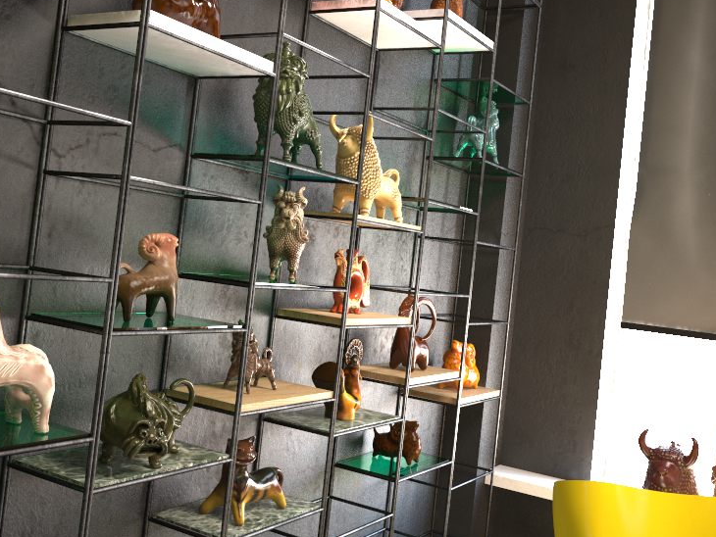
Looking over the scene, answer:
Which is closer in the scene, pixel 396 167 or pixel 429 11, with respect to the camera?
pixel 429 11

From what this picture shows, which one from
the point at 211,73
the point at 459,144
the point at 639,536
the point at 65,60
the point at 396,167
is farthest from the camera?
the point at 459,144

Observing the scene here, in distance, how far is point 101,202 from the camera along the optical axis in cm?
213

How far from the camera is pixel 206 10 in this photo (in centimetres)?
209

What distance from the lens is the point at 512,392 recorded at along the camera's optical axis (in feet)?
14.2

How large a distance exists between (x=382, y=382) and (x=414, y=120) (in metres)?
1.11

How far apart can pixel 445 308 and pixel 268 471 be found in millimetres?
1656

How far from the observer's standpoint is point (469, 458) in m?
4.10

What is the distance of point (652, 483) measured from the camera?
3.34 metres

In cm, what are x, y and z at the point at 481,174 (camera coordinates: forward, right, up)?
(355, 50, 38)

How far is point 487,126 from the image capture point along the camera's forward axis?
11.7ft

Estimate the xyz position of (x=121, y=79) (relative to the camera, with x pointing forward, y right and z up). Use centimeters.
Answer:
(214, -60, 48)

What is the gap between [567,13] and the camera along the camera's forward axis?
13.9 ft

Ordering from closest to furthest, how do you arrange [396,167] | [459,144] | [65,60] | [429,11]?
[65,60]
[429,11]
[396,167]
[459,144]

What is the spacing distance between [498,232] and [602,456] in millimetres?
1207

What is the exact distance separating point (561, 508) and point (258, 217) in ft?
4.46

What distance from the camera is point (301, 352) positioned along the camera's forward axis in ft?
9.87

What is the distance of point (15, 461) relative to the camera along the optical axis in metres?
1.97

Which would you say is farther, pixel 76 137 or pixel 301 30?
pixel 301 30

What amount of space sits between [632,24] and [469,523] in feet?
8.05

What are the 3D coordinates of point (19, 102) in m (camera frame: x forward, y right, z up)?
(1.88, -0.75, 0.37)

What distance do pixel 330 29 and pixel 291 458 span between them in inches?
58.4

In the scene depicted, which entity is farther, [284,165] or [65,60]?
[284,165]
